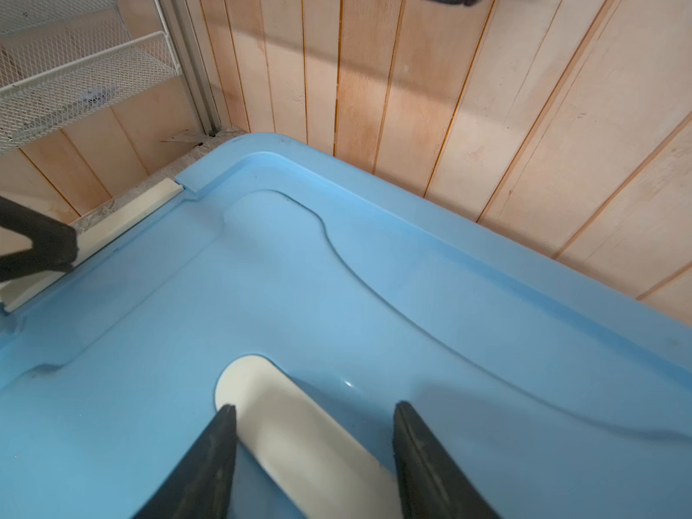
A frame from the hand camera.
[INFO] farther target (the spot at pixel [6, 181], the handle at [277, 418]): The spot at pixel [6, 181]
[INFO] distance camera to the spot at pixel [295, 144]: 181mm
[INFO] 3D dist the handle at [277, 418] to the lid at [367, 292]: 59mm
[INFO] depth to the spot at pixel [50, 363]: 103mm
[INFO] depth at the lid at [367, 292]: 129mm
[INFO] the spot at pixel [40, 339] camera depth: 108mm
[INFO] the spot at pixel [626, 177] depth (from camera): 248mm
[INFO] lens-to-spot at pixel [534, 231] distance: 313mm
